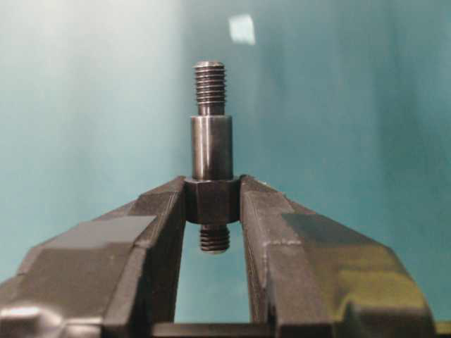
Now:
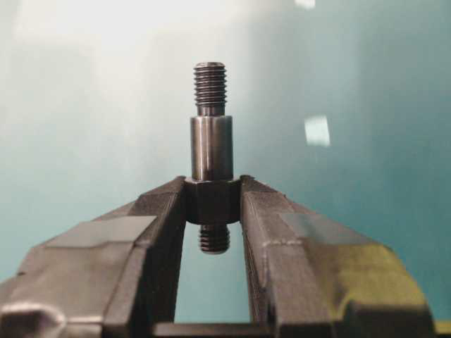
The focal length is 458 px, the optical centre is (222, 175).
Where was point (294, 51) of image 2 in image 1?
out of view
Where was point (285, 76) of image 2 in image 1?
out of view
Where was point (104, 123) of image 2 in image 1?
[30, 22]
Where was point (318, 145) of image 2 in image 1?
[247, 46]
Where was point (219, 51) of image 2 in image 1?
out of view
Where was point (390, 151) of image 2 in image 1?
[316, 52]
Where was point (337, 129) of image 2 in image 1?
[266, 30]
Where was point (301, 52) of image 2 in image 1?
out of view
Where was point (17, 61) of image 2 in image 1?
out of view
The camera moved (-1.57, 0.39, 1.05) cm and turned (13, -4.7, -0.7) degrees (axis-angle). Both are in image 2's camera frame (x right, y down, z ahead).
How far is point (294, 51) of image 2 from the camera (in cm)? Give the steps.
Match in image 1: out of view, so can't triangulate
Depth by eye ≈ 25.6 cm
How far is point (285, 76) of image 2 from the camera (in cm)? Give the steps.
Match in image 1: out of view, so can't triangulate
Depth by eye ≈ 25.1 cm
